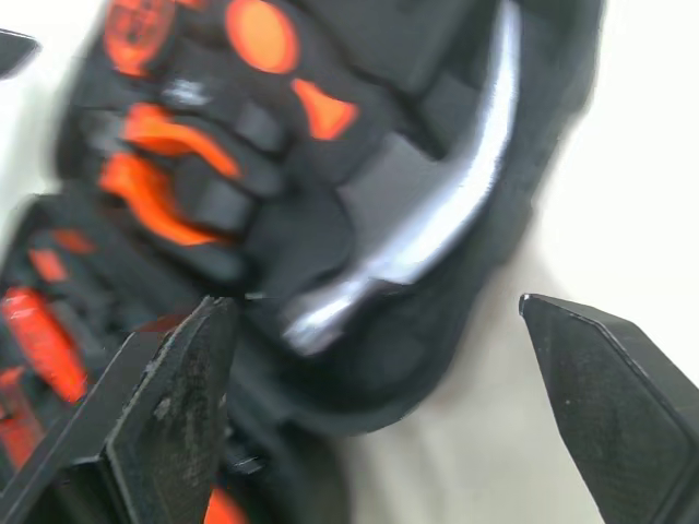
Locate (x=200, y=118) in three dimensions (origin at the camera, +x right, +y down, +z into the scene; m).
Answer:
(-0.057, -0.054, 0.164)

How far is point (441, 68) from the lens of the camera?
127 mm

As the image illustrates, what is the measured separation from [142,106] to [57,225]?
7.4cm

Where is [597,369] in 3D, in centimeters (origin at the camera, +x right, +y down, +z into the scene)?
(4.3, 1.9, 7.3)

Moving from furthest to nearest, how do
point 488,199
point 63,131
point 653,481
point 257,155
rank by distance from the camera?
point 63,131
point 257,155
point 488,199
point 653,481

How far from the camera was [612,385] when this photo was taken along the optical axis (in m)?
0.07

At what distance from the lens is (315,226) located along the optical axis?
142 mm

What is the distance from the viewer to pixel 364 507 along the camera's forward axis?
151 millimetres

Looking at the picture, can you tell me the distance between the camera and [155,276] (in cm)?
16.0

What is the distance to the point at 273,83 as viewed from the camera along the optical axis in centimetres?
14.6

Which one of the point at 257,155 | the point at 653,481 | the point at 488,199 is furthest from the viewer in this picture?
the point at 257,155

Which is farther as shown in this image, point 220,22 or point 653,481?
point 220,22

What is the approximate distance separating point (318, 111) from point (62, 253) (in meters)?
0.14

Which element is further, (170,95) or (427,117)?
(170,95)

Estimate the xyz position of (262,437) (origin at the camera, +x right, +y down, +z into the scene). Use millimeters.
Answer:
(-26, 54, 131)

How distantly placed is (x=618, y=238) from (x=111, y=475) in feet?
0.43

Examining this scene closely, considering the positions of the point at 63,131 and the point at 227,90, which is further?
the point at 63,131

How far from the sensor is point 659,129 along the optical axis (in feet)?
0.40

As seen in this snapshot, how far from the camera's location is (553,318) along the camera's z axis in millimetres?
88

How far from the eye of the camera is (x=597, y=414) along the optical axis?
2.87 inches

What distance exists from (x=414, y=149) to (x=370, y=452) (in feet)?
0.34

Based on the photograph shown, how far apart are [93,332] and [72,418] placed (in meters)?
0.14

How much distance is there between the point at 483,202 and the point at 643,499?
7.3 centimetres
